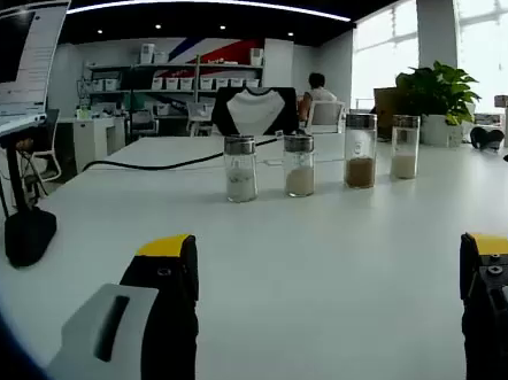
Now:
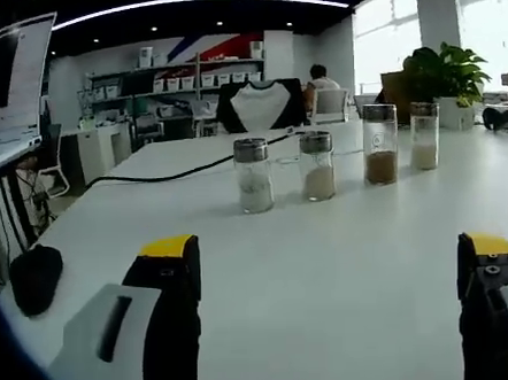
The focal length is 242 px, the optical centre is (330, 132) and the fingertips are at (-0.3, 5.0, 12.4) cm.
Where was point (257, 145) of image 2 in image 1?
[245, 140]
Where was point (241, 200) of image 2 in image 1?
[228, 190]
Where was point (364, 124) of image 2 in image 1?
[347, 131]
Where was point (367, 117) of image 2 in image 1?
[349, 124]
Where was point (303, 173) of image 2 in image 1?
[286, 172]
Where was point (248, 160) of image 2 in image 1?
[236, 152]
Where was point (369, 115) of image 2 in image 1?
[351, 122]
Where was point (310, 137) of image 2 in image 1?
[295, 137]
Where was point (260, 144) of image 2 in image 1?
[248, 139]
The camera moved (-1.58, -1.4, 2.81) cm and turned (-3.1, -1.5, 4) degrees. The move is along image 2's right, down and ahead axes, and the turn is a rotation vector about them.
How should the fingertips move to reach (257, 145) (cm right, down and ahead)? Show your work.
Same point in image 1: (245, 140)
Lens distortion: small
Without the rotation = (245, 140) rotated by (3.1, 1.5, -4) degrees = (252, 133)
Parallax in y = 133 - 145 = -12 px
Pixels from centre = 133 - 132 = 1 px
Depth = (focal length * move down - pixels from centre * move ahead) / parallax = (242 * (-1.4) - 1 * 2.81) / (-12) = (-338.8 - 2.81) / (-12) = -341.61 / (-12) = 28.5 cm
Right of the camera ~ -9.0 cm
Down from the camera ~ 1.7 cm
From the fingertips = (right, down, depth) - fingertips = (-9.0, 1.7, 28.5) - (-0.3, 5.0, 12.4) = (-8.7, -3.3, 16.1) cm
Would closing now pinch that exact spot? no
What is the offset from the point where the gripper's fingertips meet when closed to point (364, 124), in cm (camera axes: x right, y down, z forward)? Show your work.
Same point in image 1: (347, 131)
Lens distortion: too large to triangulate
Depth ~ 36.6 cm
Right of the camera = (x - centre x) * depth / focal length = (364 - 330) * 36.6 / 242 = 5.1 cm
Down from the camera = (y - centre y) * depth / focal length = (124 - 132) * 36.6 / 242 = -1.2 cm
From the fingertips = (right, down, depth) - fingertips = (5.1, -1.2, 36.6) - (-0.3, 5.0, 12.4) = (5.4, -6.2, 24.2) cm
Would closing now pinch that exact spot? no
